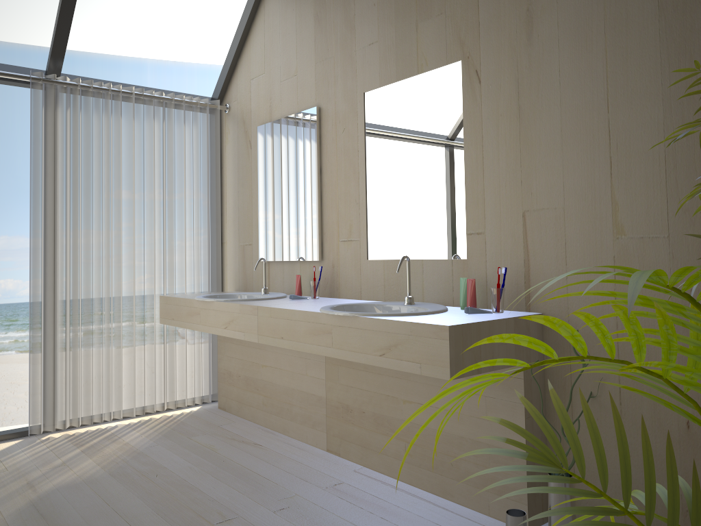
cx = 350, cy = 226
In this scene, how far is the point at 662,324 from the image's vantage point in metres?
0.65

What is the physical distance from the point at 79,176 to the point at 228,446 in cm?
180

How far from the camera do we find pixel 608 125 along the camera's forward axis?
2109 millimetres

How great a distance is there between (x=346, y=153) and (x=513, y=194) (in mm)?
1097

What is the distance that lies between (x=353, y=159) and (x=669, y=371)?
256cm

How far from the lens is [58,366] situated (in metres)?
3.54

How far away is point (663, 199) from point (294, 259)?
2.11 meters

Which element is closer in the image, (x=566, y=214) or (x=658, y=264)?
(x=658, y=264)

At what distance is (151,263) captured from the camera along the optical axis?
153 inches

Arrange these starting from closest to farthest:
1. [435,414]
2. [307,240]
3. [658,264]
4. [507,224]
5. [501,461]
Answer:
[435,414] < [658,264] < [501,461] < [507,224] < [307,240]

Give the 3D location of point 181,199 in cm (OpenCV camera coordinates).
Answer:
(-112, -18, 403)

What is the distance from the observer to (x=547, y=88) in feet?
7.55

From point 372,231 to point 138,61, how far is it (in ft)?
40.2

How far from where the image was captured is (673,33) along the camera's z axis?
1948 millimetres

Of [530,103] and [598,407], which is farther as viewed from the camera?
[530,103]

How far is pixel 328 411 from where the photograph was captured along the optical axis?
3.11 meters

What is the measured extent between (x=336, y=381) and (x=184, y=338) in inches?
54.2

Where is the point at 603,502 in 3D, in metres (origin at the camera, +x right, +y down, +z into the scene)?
(0.88, 0.96, 2.11)

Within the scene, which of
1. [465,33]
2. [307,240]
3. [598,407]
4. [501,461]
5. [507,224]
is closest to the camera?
[598,407]

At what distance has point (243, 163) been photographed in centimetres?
410

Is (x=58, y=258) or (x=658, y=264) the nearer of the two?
(x=658, y=264)

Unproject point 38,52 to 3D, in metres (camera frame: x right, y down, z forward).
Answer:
(-6.59, -3.68, 12.81)

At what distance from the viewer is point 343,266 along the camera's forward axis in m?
3.25
